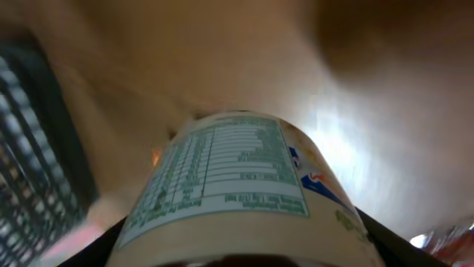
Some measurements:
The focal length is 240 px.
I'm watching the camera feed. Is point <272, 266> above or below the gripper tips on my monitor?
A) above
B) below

B

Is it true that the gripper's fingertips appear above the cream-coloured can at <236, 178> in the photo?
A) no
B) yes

A

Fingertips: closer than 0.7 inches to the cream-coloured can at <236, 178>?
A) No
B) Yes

A

